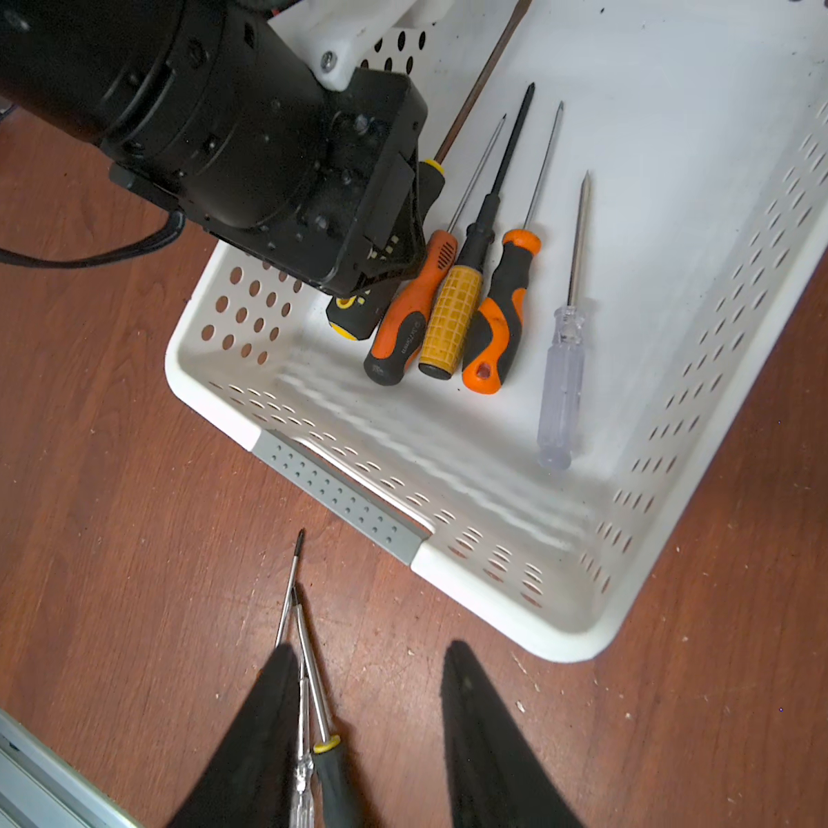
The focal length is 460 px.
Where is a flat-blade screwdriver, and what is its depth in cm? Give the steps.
Position in the image: (559, 406)
Edge pixels: (552, 469), (588, 172)
Apparent size = √((588 − 552)² + (469 − 172)²) = 299 px
Physical size ≈ 14.6 cm
Distance = focal length × physical size / apparent size = 460 × 14.6 / 299 = 22.5 cm
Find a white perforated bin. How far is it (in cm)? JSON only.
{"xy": [735, 105], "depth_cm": 22.7}
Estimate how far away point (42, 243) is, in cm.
37.7
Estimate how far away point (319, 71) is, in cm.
15.9
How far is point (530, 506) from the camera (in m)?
0.233
